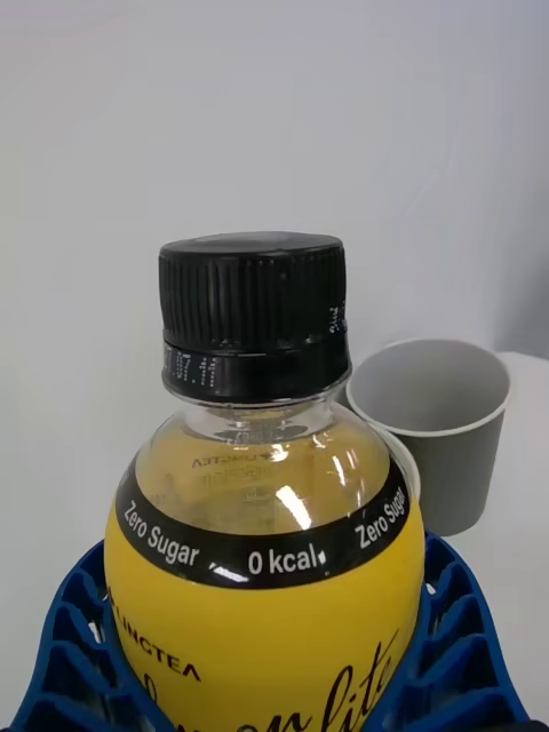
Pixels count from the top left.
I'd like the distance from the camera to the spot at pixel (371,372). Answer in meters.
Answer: 0.660
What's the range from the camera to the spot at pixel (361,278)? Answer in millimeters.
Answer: 606
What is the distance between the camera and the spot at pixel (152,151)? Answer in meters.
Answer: 0.417
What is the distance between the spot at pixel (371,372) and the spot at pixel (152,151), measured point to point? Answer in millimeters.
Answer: 410
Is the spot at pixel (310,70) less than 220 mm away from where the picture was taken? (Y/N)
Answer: N
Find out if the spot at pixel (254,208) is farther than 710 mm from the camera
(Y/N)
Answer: N
